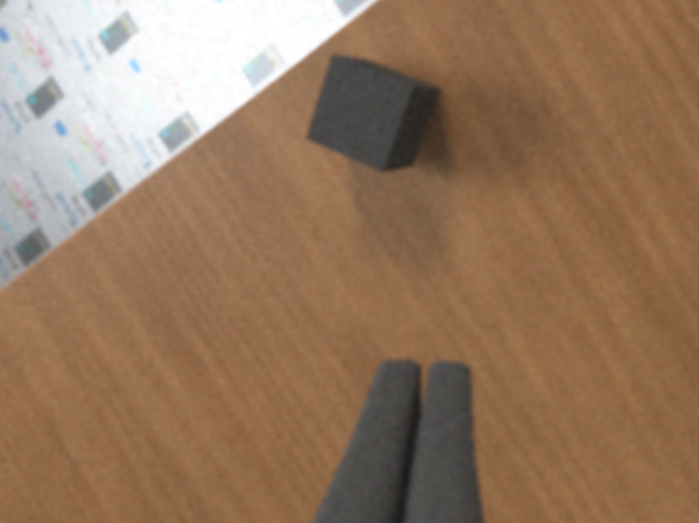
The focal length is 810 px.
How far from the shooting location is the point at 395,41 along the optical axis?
0.301 metres

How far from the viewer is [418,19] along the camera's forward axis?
0.972ft

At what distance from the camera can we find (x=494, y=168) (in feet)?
0.965

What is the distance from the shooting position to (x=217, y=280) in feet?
1.155

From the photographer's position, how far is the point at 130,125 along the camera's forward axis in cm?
118.5

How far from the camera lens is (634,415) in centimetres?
28.9

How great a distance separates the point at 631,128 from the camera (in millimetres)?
271

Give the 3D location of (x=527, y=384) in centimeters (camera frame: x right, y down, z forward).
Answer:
(6.8, 4.7, 30.4)

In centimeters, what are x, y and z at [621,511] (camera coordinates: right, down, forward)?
(10.3, 9.5, 29.7)

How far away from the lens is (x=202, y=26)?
1111mm
